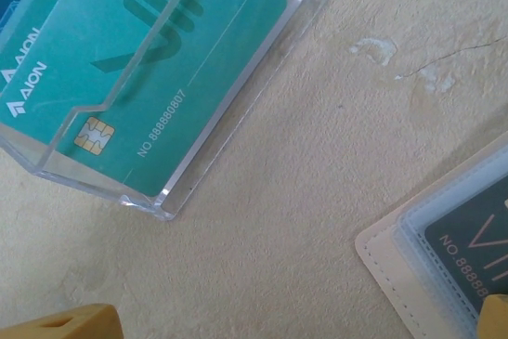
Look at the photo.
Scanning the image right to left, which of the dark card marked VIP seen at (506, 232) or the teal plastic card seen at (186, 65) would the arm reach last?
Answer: the teal plastic card
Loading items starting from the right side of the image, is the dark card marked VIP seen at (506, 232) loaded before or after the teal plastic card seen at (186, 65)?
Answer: before
